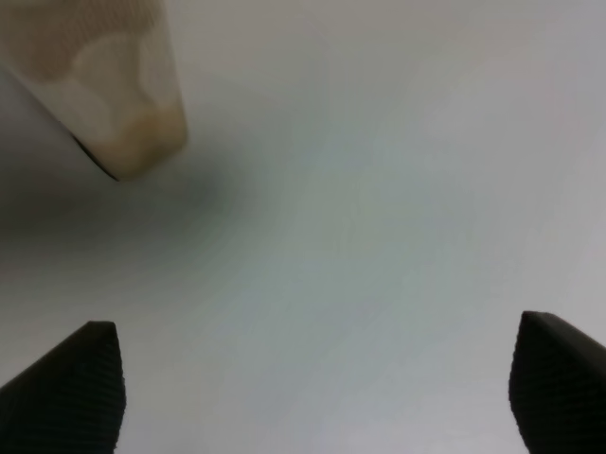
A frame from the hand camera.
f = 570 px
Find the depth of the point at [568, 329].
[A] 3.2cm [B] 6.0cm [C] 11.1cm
C
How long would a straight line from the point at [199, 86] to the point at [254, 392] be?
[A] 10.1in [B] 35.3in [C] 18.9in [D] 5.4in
D
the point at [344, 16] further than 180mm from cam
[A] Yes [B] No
A
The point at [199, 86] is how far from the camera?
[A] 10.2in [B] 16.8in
A
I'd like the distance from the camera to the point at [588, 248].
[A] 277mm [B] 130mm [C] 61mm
A
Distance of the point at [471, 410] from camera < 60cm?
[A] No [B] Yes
B
